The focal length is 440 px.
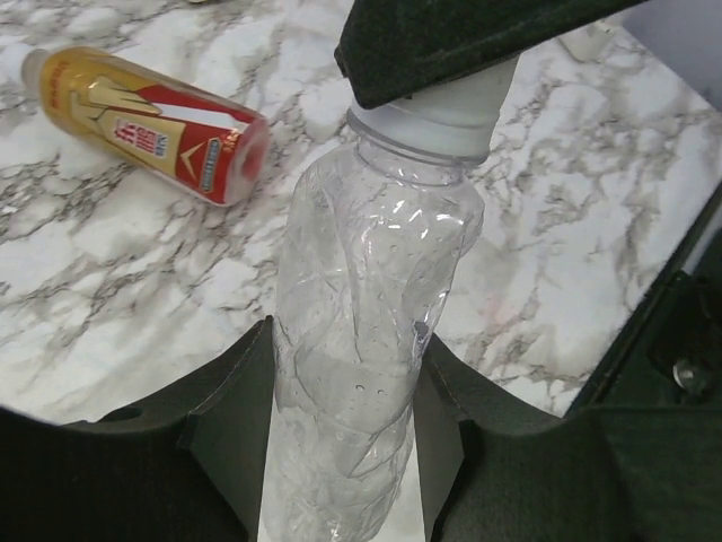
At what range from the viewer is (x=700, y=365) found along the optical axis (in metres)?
0.40

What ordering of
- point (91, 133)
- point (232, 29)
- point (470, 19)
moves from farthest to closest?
point (232, 29)
point (91, 133)
point (470, 19)

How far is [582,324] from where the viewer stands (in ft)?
1.28

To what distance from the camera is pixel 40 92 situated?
11.43 inches

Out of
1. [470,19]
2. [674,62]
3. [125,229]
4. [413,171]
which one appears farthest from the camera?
[674,62]

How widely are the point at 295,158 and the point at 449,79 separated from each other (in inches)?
12.47

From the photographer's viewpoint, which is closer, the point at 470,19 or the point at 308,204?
the point at 470,19

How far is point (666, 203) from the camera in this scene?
1.515ft

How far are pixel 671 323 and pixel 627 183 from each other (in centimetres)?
15.1

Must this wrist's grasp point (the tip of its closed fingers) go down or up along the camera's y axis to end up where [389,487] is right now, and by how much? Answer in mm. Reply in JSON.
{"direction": "down", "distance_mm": 48}

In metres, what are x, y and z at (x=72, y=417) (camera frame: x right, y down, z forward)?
(-0.186, 0.090, 0.279)

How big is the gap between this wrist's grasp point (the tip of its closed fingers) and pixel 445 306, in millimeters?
228

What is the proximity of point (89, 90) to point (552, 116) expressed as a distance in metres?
0.42

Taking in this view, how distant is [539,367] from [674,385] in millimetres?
131

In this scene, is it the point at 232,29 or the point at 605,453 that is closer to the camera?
the point at 605,453

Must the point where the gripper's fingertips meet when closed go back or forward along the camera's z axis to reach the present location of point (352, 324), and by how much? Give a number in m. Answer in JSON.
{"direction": "back", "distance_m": 0.042}

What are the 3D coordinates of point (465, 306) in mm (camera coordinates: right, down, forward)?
(84, 25, 369)

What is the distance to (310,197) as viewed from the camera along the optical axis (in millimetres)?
107

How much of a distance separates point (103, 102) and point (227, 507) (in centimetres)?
29.2

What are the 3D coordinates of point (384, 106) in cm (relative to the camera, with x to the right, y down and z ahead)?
(0.4, -3.3, 8.6)

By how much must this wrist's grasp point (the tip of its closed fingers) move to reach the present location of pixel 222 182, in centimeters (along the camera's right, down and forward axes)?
(-8.9, -8.2, 14.7)

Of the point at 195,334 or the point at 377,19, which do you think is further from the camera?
the point at 195,334

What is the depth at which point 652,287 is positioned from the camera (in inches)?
16.55

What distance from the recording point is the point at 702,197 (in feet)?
1.57

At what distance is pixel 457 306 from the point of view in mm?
367

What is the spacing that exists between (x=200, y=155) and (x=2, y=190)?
0.16 meters

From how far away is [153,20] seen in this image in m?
0.39
